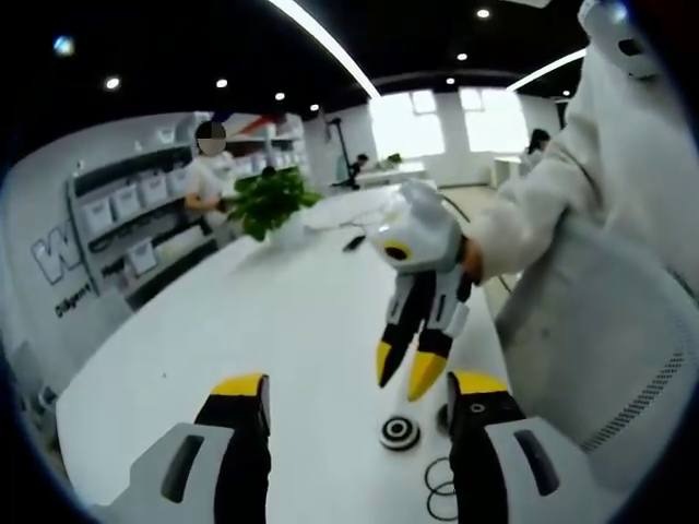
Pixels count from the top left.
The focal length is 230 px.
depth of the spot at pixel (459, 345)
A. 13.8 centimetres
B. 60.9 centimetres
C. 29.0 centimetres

C. 29.0 centimetres

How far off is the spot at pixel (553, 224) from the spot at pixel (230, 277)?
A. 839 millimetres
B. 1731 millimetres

A. 839 millimetres

